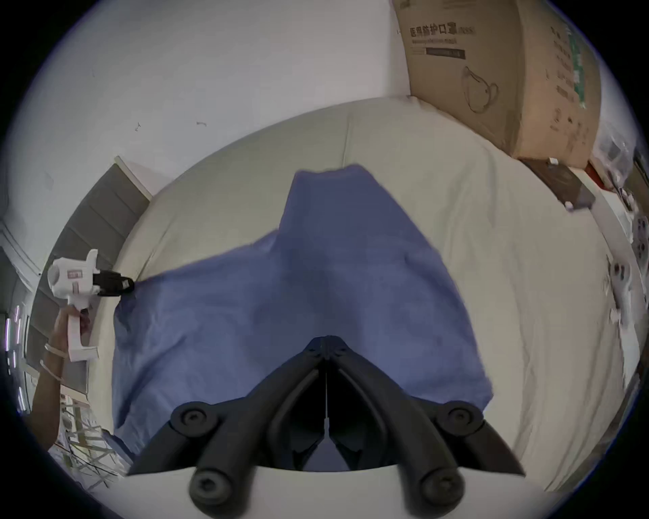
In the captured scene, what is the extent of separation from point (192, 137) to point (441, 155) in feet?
3.265

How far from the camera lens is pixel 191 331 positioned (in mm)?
217

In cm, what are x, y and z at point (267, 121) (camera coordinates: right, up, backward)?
(-24.8, 59.9, -66.8)

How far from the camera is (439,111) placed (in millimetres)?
406

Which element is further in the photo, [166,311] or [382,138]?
[382,138]

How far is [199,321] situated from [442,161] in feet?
1.512

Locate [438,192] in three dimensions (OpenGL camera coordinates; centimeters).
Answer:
(16.1, 9.5, -22.9)

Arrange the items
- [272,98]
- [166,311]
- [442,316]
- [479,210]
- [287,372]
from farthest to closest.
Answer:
[272,98], [166,311], [479,210], [442,316], [287,372]

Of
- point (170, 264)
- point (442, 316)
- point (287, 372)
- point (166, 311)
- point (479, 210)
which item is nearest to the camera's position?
point (287, 372)

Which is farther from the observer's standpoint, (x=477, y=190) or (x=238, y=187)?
(x=238, y=187)

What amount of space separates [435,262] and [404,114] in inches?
19.67

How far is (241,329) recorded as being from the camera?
19.9 cm

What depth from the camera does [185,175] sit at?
70.8 cm

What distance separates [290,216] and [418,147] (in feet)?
0.919

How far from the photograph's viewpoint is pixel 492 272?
15.3cm

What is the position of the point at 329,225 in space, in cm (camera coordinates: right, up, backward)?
(0.6, 4.4, -24.6)

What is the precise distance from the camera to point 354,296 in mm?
186

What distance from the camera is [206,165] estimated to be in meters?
0.632

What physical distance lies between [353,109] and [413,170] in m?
0.455

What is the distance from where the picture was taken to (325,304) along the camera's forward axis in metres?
0.190

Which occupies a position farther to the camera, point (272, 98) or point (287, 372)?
point (272, 98)

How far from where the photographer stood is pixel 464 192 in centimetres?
21.7

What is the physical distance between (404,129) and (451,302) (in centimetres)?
40.4
